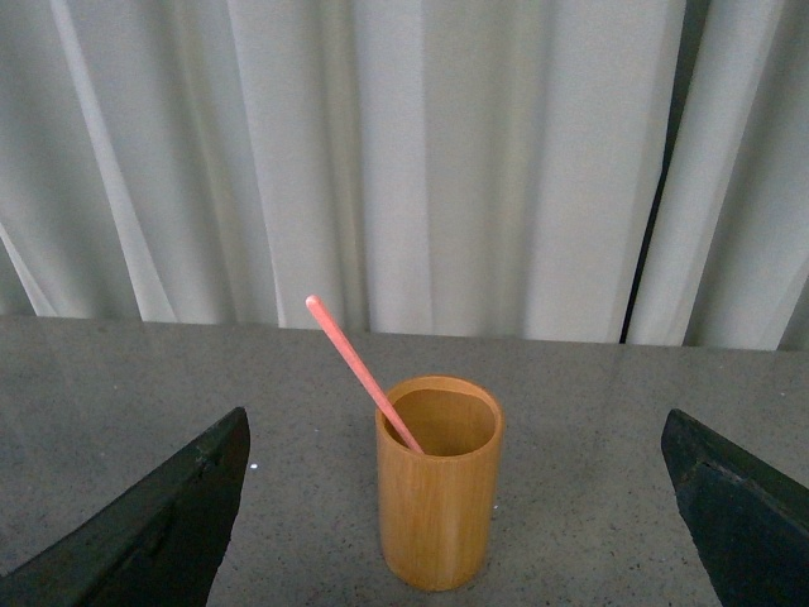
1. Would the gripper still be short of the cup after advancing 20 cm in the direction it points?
No
